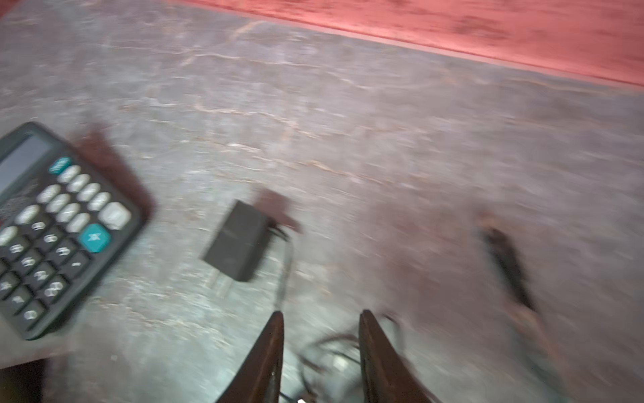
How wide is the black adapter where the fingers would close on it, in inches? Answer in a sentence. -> It measures about 1.5 in.
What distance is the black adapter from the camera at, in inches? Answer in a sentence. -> The black adapter sits about 6.4 in away.
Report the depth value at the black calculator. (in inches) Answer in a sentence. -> I'd say 7.7 in.
